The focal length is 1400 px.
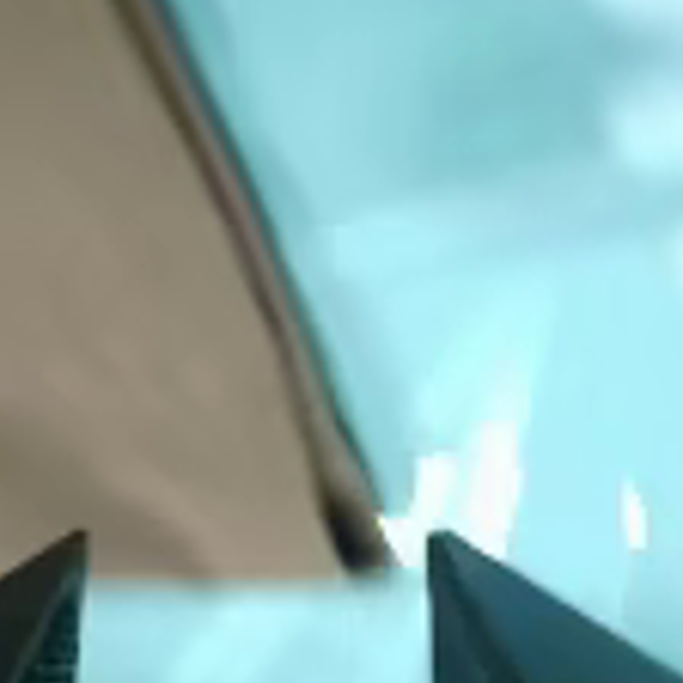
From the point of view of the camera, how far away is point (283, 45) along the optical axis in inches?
7.94

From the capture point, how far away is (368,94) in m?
0.200

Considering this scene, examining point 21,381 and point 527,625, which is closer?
point 527,625

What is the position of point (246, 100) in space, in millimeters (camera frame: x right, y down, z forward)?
(-14, -37, 210)

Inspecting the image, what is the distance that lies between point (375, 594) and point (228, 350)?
0.181 ft

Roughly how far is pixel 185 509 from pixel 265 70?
0.334 ft

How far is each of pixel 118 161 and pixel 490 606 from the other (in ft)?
0.335

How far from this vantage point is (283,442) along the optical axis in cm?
25.0

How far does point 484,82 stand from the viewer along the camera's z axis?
0.190 m

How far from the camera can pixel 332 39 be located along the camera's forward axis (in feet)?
0.648

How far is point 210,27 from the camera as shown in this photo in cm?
20.5

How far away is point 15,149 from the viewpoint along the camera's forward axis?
0.238 meters

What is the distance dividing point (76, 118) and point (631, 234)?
0.093 m

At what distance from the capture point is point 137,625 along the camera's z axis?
30.5 cm

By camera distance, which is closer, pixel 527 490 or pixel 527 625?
pixel 527 625

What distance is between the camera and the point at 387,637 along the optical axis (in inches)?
10.50

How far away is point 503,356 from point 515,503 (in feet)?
0.096

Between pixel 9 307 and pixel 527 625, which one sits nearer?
pixel 527 625

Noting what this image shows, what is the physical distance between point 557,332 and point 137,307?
79 millimetres

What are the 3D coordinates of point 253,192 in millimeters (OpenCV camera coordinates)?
(-14, -24, 221)

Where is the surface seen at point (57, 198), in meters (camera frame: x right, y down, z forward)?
(-0.049, -0.025, 0.241)
